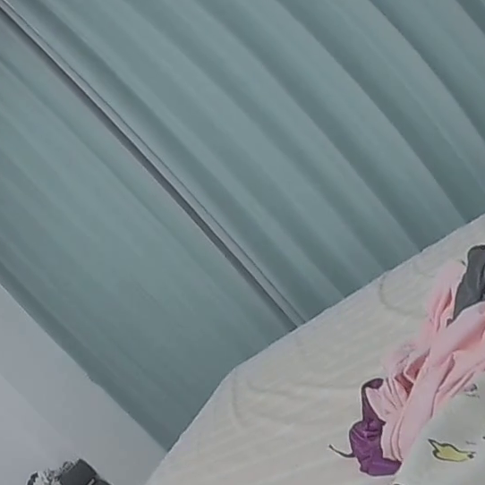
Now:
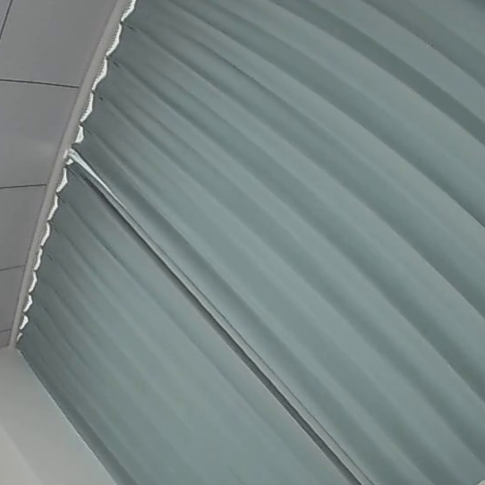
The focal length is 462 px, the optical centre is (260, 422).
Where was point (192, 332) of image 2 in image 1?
[87, 135]
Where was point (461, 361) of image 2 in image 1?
[362, 162]
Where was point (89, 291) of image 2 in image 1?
out of view
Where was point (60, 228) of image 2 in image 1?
out of view
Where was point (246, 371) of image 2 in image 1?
[144, 174]
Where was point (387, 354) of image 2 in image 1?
[288, 153]
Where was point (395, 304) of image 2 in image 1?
[298, 102]
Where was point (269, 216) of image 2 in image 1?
[168, 7]
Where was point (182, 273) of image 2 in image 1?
[74, 72]
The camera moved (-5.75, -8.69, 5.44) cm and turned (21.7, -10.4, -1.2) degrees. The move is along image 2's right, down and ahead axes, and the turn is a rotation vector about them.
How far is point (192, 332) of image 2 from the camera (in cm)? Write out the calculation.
Match in image 1: (87, 135)
Lens distortion: too large to triangulate
Estimated depth ≈ 222.1 cm
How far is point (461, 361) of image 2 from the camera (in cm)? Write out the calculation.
Match in image 1: (362, 162)
Lens distortion: too large to triangulate
Estimated depth ≈ 156.6 cm
